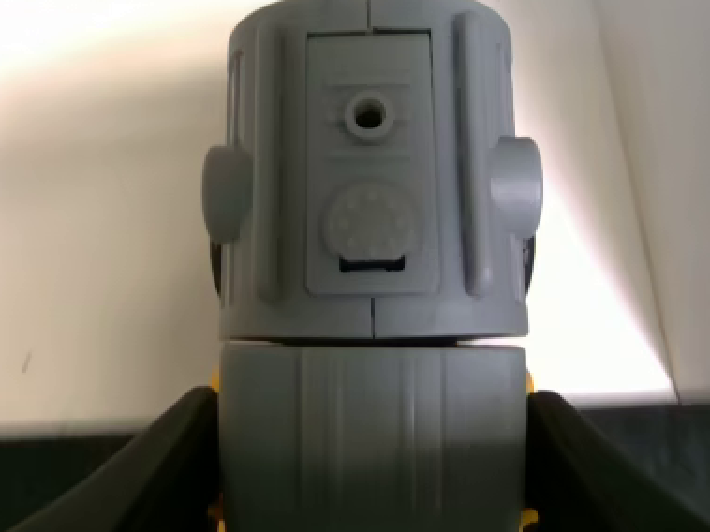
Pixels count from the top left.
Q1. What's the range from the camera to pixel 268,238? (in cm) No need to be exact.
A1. 8 cm

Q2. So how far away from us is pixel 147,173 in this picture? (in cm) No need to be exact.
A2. 17 cm

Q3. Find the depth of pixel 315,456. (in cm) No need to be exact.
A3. 8 cm

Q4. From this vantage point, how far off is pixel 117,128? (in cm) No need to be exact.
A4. 17 cm

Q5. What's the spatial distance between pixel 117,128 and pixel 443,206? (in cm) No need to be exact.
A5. 12 cm

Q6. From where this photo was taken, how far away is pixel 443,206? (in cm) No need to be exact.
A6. 8 cm

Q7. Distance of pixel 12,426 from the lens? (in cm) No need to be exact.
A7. 15 cm

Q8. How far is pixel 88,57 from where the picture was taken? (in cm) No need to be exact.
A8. 17 cm

